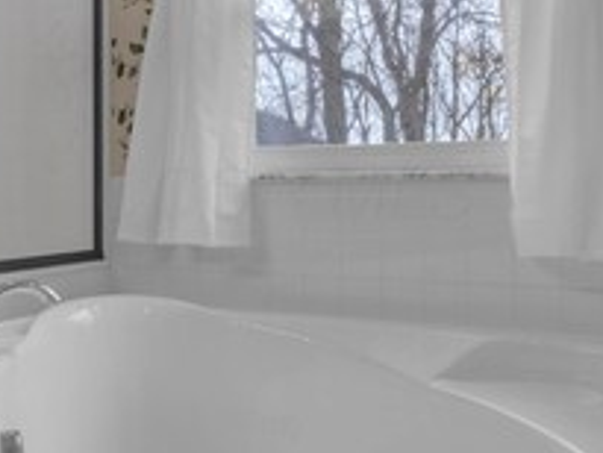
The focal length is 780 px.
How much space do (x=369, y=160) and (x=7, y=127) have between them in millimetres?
981

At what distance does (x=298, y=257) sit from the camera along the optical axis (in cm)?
205

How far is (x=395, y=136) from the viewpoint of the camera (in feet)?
6.42

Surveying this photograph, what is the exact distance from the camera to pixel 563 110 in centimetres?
163

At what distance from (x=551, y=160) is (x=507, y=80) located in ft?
0.69

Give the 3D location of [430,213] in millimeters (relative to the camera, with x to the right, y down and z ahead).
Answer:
(312, -36, 1895)

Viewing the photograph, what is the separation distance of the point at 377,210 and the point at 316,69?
0.42 metres

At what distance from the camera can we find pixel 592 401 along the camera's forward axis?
4.69 feet

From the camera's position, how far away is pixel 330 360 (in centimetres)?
159

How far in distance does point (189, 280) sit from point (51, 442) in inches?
32.9

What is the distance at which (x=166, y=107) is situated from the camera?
2.09 meters

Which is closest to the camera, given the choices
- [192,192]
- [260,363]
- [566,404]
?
[566,404]

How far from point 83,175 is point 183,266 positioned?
416 millimetres

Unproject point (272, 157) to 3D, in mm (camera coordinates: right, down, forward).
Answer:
(-82, -190, 2088)

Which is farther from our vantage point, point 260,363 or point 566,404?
point 260,363

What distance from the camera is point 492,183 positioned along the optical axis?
1.82 m

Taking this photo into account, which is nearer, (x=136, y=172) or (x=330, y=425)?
(x=330, y=425)

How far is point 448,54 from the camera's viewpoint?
1905mm

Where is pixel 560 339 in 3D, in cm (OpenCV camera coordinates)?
(53, 23, 161)

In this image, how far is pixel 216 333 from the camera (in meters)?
1.73

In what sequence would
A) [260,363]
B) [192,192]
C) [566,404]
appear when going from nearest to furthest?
[566,404], [260,363], [192,192]

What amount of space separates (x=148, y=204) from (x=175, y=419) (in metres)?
0.65
